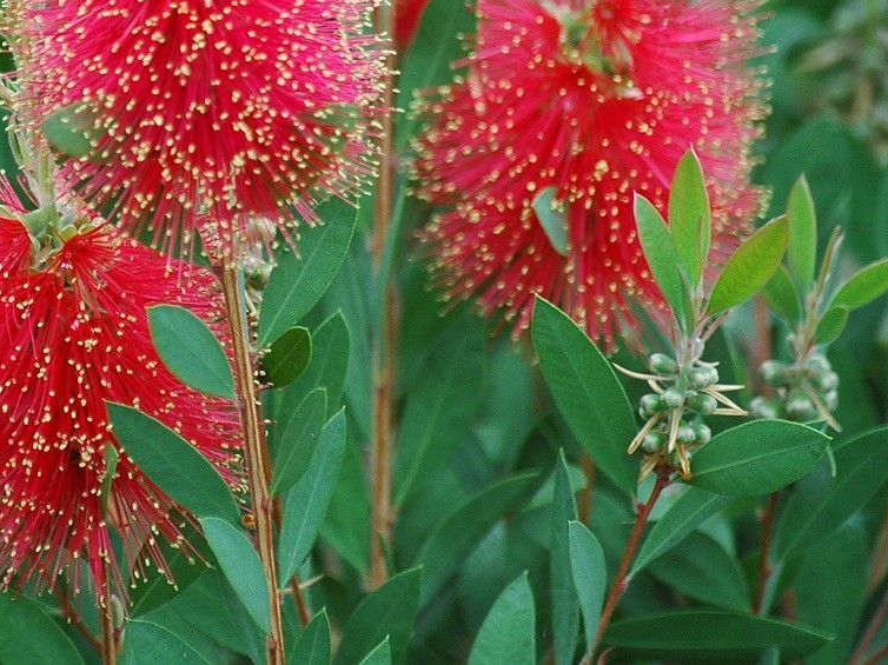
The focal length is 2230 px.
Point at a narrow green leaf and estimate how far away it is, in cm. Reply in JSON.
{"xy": [585, 393], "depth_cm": 41.6}
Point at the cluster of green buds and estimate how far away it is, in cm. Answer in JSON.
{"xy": [680, 409], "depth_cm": 40.4}
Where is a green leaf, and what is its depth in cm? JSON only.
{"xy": [709, 634], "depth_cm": 43.8}
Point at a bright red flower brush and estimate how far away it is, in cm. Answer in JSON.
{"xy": [199, 21], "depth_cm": 38.5}
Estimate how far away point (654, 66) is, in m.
0.462
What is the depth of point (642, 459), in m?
0.419
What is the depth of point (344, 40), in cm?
40.0
